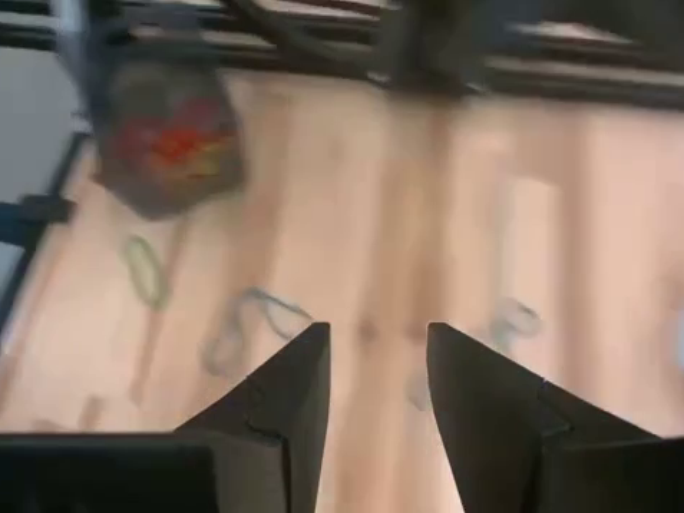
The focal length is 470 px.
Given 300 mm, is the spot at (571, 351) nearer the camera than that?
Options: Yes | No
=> No
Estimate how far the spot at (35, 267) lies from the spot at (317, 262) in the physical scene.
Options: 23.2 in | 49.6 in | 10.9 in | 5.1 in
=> 10.9 in
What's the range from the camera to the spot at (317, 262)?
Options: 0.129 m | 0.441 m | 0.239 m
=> 0.441 m
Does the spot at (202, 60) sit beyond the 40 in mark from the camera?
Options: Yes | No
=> No
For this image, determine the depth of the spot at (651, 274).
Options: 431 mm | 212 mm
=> 431 mm
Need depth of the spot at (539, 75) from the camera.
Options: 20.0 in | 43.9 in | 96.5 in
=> 20.0 in
